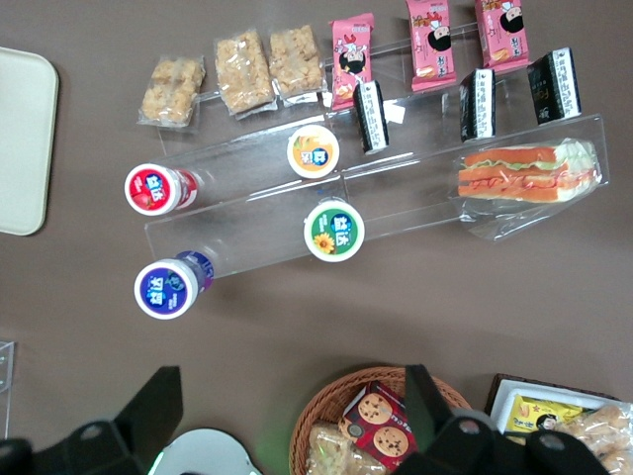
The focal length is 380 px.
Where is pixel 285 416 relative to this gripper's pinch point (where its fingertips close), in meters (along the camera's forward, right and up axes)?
(0.460, -0.048, -0.235)

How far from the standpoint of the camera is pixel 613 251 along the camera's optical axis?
1.890 ft

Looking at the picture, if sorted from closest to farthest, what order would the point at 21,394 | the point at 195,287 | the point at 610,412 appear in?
the point at 195,287 < the point at 610,412 < the point at 21,394

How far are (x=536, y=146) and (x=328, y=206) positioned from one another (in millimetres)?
187

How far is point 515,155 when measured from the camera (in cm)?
34.8

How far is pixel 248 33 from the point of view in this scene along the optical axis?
0.52 meters

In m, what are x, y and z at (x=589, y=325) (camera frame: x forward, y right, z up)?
(0.591, 0.422, -0.136)

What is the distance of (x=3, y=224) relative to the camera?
0.58m

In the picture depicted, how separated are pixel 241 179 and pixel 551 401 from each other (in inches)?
22.55

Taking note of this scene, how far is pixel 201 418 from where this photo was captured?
24.27 inches

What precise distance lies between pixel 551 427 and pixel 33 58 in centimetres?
93.6

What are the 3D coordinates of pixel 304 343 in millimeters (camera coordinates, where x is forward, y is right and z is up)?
(600, -26, -166)

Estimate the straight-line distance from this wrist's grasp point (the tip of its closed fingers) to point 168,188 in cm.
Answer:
30.9

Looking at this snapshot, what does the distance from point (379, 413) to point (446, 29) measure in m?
0.51

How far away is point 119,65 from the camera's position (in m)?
0.55

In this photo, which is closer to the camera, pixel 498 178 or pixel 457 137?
pixel 498 178

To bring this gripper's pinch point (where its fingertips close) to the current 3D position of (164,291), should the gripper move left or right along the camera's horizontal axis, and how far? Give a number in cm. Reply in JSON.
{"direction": "left", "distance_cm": 13.5}

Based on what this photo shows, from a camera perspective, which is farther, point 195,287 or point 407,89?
point 407,89

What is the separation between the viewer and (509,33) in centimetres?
47.8

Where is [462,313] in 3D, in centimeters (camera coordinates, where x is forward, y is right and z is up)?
(59.1, 22.0, -11.7)

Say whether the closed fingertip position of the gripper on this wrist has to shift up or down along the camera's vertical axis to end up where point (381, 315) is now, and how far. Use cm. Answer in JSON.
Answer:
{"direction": "down", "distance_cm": 6.7}

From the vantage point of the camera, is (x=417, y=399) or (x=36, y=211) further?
(x=36, y=211)

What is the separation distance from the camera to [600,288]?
584 millimetres

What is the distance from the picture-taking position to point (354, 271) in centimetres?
58.4

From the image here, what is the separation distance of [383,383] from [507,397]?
0.20 metres

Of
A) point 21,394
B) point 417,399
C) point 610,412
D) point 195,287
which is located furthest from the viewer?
point 21,394

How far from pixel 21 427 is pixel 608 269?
0.97m
